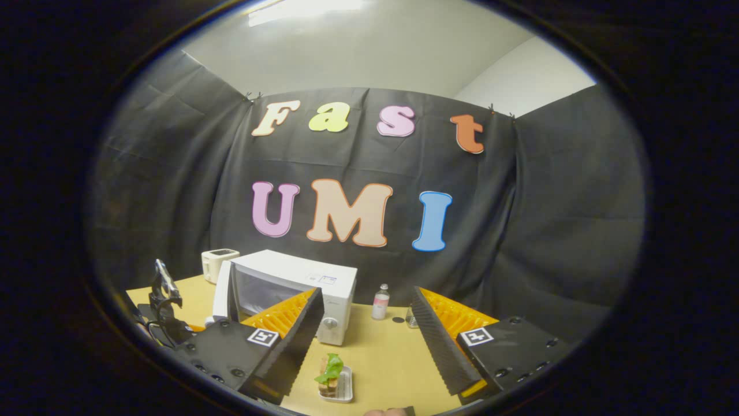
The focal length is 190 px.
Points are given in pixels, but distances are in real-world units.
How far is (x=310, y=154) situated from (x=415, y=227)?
0.63 m

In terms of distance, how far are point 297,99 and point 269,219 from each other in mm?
806

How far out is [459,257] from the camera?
2.487 feet

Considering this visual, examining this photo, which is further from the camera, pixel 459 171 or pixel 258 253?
pixel 459 171

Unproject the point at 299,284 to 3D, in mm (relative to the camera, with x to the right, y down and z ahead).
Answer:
(-193, 221, 437)

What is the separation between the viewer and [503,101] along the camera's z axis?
0.86 m

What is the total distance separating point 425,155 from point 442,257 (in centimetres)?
54.2

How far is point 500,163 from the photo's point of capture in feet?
2.49

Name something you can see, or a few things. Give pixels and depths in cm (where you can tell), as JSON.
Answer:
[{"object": "small clear bottle", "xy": [380, 302]}, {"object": "microwave oven", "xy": [294, 286], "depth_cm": 43.9}, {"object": "door", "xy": [221, 292]}]

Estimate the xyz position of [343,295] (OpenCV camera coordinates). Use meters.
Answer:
(-0.069, 0.238, 0.420)

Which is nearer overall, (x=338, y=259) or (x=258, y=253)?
(x=258, y=253)

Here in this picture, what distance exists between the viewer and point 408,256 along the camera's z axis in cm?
78.1

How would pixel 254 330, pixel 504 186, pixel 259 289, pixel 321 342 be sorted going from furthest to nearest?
pixel 504 186
pixel 259 289
pixel 321 342
pixel 254 330

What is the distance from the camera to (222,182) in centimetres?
80.6

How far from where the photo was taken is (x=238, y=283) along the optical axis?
0.45 metres

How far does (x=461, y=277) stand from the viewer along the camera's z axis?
2.559ft

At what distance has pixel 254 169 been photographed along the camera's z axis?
0.81 meters

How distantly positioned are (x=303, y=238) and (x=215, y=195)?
2.164 ft
